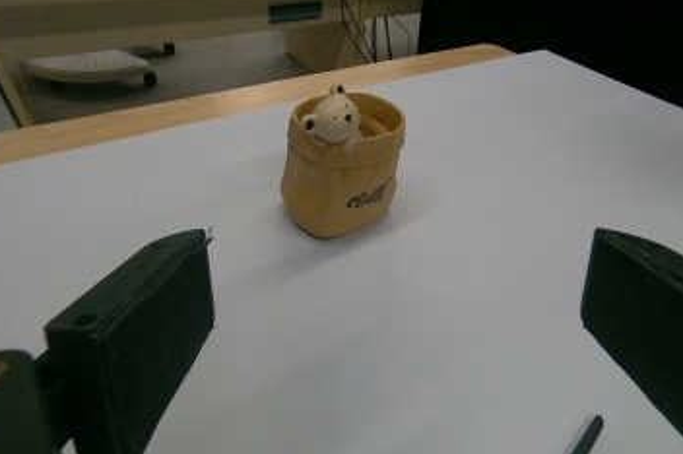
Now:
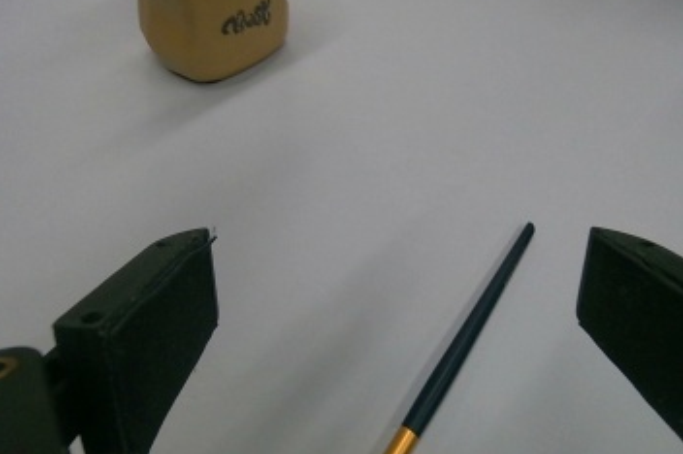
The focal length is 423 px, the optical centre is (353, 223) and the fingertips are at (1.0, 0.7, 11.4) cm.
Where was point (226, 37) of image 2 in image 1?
[348, 209]
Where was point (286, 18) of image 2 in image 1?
[393, 194]
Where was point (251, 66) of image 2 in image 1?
[361, 228]
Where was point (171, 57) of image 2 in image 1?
[302, 217]
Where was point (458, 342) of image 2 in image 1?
out of view
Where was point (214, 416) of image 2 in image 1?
out of view
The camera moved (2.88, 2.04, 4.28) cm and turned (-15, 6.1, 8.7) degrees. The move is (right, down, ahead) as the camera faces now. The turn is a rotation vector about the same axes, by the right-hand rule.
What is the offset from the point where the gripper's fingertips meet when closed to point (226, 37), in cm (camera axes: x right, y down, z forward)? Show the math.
Same point in image 1: (348, 209)
Lens distortion: small
Without the rotation = (348, 209) rotated by (15, -6.1, -8.7) degrees = (291, 99)
Parallax in x = 291 - 226 = 65 px
Pixels from centre = 291 - 353 = -62 px
Depth = (focal length * move right - pixels from centre * move ahead) / parallax = (423 * 2.88 - (-62) * 4.28) / 65 = (1218.24 - (-265.36)) / 65 = 1483.6 / 65 = 22.8 cm
Right of the camera = (x - centre x) * depth / focal length = (226 - 353) * 22.8 / 423 = -6.8 cm
Down from the camera = (y - centre y) * depth / focal length = (37 - 223) * 22.8 / 423 = -10.0 cm
Offset = (right, down, depth) - fingertips = (-6.8, -10.0, 22.8) - (1.0, 0.7, 11.4) = (-7.8, -10.7, 11.4) cm
Between the fingers? no
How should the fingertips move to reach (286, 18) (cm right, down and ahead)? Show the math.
Same point in image 1: (393, 194)
Lens distortion: small
Without the rotation = (393, 194) rotated by (15, -6.1, -8.7) degrees = (335, 76)
Parallax in y = 76 - 18 = 58 px
Pixels from centre = 76 - 223 = -147 px
Depth = (focal length * move down - pixels from centre * move ahead) / parallax = (423 * 2.04 - (-147) * 4.28) / 58 = (862.92 - (-629.16)) / 58 = 1492.08 / 58 = 25.7 cm
Right of the camera = (x - centre x) * depth / focal length = (286 - 353) * 25.7 / 423 = -4.1 cm
Down from the camera = (y - centre y) * depth / focal length = (18 - 223) * 25.7 / 423 = -12.5 cm
Offset = (right, down, depth) - fingertips = (-4.1, -12.5, 25.7) - (1.0, 0.7, 11.4) = (-5.1, -13.2, 14.3) cm
Between the fingers? no
